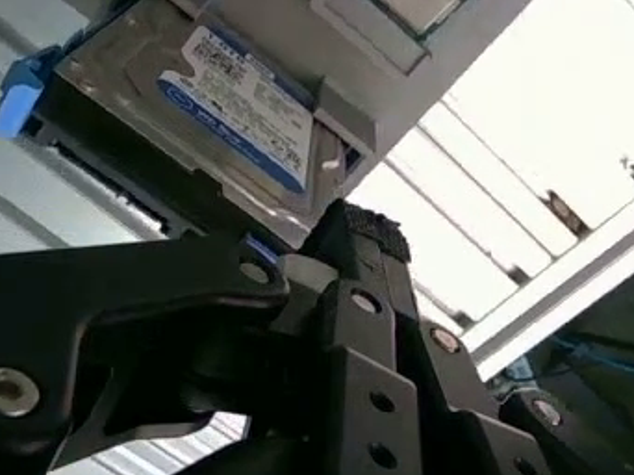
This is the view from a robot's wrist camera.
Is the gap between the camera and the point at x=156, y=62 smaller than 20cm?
No.
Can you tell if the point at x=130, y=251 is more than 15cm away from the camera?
No.
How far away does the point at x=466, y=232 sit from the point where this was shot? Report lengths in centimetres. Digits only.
39.0
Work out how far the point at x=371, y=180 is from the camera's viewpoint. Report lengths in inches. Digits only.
14.9
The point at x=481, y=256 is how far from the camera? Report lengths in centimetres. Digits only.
39.6
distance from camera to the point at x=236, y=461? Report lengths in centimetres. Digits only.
8.2
